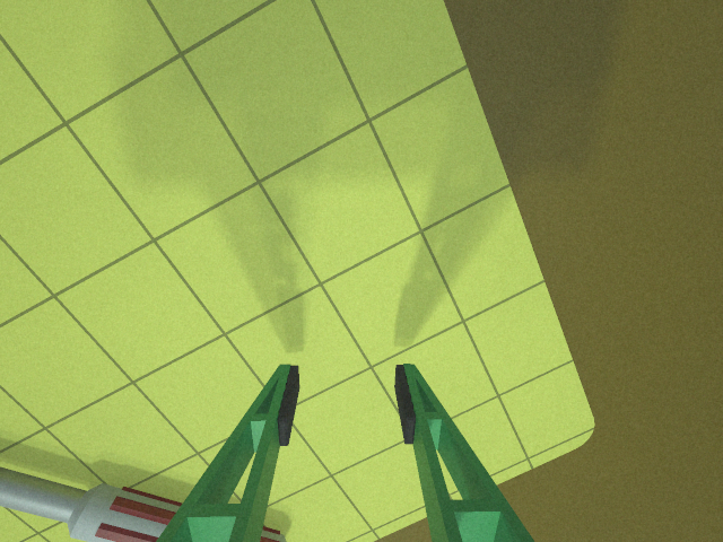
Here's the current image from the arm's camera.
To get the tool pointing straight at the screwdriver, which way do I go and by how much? 8.5 cm to the left; 4.6 cm down.
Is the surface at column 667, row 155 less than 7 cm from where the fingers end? No.
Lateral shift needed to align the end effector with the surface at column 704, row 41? 10.4 cm to the right.
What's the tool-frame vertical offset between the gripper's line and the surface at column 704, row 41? 9.6 cm up.
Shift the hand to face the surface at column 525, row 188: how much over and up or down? 5.7 cm to the right; 5.6 cm up.
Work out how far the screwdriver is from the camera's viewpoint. 11.9 cm.
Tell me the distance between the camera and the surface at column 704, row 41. 10.2 cm.
